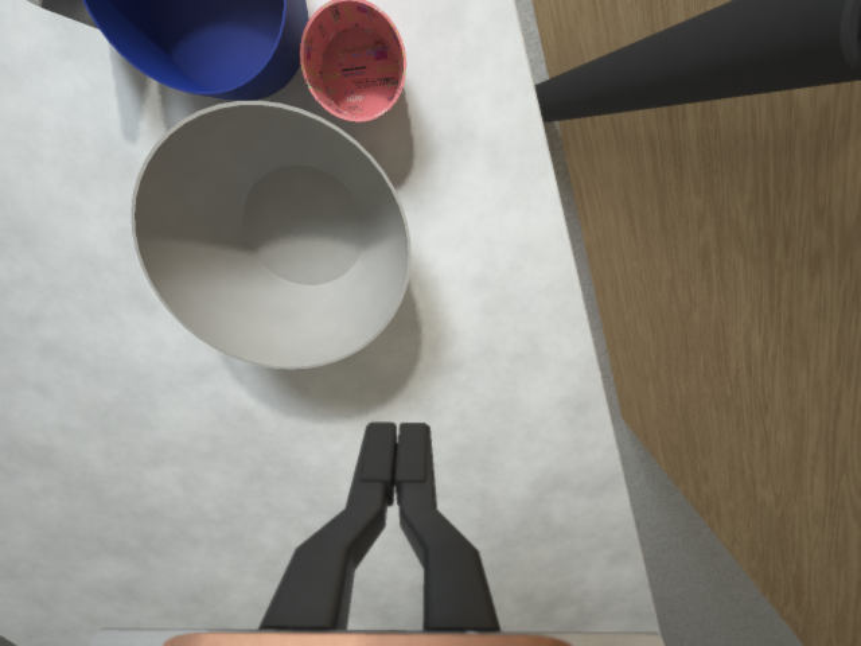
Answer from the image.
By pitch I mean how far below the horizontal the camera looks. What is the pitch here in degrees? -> about 65°
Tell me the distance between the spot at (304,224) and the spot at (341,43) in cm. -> about 12.9 cm
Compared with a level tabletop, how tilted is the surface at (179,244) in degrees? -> about 69°
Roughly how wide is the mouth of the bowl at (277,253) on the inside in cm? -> about 16.7 cm
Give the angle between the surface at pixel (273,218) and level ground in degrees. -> about 0°
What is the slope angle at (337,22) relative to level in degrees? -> about 85°
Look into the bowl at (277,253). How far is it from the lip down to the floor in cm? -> about 8.0 cm
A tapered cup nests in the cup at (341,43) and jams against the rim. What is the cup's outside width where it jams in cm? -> about 6.1 cm
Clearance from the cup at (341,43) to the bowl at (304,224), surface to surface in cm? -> about 1.2 cm
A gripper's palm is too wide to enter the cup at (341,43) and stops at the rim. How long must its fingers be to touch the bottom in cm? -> about 4.2 cm
